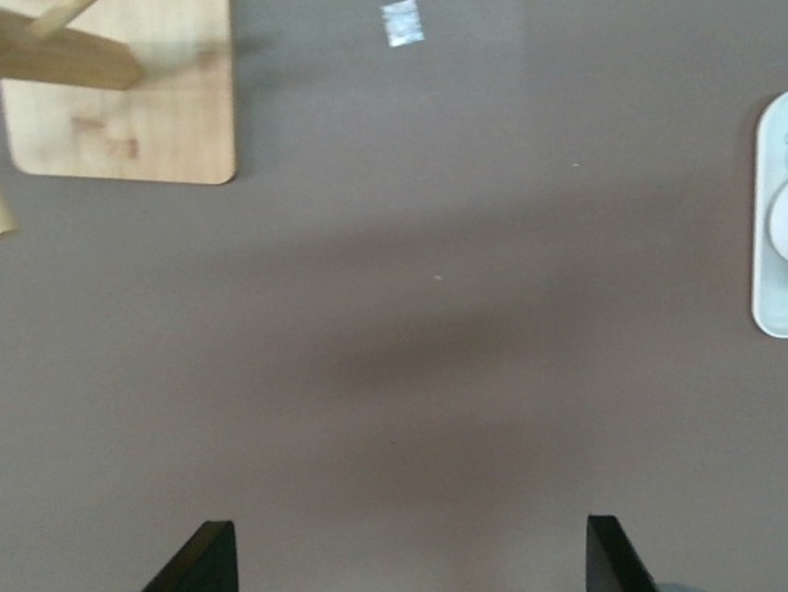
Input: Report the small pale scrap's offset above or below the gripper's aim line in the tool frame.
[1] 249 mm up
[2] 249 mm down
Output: 1
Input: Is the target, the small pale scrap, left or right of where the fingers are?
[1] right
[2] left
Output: 2
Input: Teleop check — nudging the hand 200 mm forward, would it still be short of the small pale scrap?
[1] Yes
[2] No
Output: 1
